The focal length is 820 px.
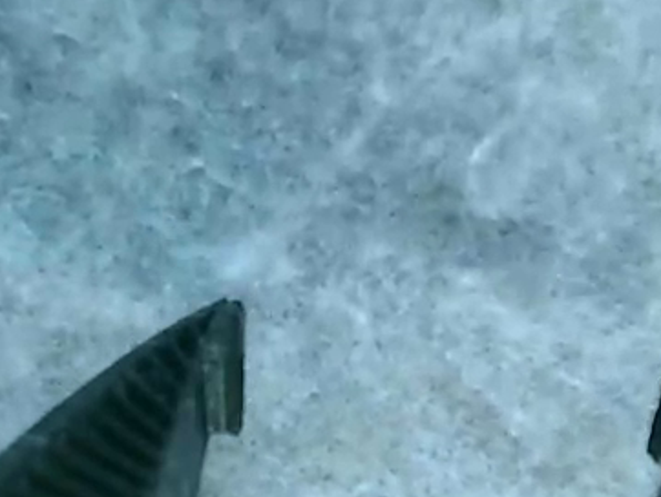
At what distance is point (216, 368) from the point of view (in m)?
0.109

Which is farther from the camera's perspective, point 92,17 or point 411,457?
point 411,457

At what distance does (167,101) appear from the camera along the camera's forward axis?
11.1cm

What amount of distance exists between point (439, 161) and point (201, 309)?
0.040 meters

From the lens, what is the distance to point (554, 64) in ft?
0.367

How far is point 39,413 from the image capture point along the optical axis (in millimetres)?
121

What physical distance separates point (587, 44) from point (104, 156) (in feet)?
0.222

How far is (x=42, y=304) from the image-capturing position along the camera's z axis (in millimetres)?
117

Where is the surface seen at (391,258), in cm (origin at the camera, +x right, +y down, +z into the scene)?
(0.9, 0.1, 11.9)

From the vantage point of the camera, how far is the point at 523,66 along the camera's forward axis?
11.2 centimetres

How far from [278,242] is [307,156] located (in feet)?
0.043

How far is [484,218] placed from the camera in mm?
118

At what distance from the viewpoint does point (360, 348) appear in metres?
0.123

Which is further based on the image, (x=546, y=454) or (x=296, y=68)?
(x=546, y=454)

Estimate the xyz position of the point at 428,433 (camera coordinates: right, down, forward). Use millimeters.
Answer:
(15, 28, 129)

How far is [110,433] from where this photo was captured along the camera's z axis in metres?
0.093

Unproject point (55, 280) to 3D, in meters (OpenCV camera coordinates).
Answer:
(-0.039, 0.005, 0.116)

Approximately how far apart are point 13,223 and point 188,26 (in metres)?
0.037

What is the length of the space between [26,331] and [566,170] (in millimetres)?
80

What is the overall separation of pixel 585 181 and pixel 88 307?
0.073 meters
